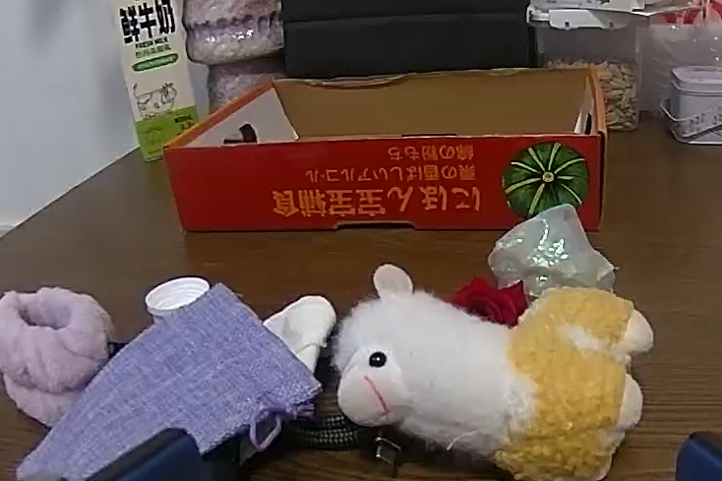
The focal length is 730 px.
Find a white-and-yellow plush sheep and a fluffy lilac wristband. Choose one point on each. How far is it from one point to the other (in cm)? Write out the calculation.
White-and-yellow plush sheep: pixel (498, 377), depth ~ 26.3 cm
Fluffy lilac wristband: pixel (52, 345), depth ~ 31.4 cm
Difference across the image ~ 20.7 cm
Depth difference = 31.4 - 26.3 = 5.1 cm
Distance = sqrt(difference across the image**2 + depth difference**2) = sqrt(20.7**2 + 5.1**2) = 21.3 cm
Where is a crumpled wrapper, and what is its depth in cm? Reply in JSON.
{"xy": [553, 247], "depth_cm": 37.2}
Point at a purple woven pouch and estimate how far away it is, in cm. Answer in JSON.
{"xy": [190, 385], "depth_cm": 29.4}
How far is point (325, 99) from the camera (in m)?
0.724
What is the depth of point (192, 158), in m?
0.524
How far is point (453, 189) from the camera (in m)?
0.505
